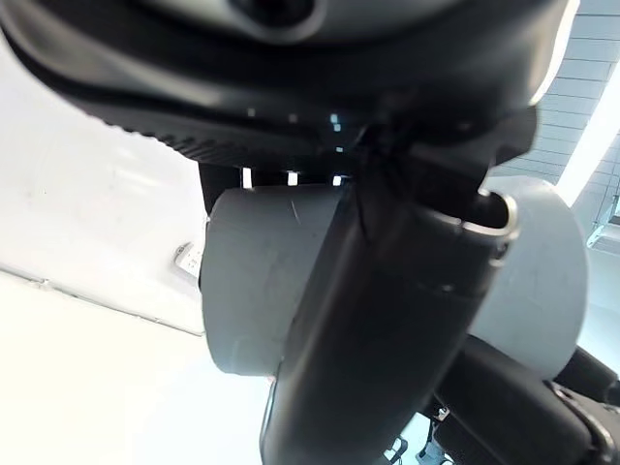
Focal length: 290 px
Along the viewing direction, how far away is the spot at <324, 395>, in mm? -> 65 mm.
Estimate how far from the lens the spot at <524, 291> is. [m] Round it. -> 0.08 m.
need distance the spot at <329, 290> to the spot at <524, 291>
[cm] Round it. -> 6 cm.
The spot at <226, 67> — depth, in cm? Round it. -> 5 cm.
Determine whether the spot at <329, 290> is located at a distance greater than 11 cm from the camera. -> No.
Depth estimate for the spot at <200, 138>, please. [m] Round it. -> 0.06 m.
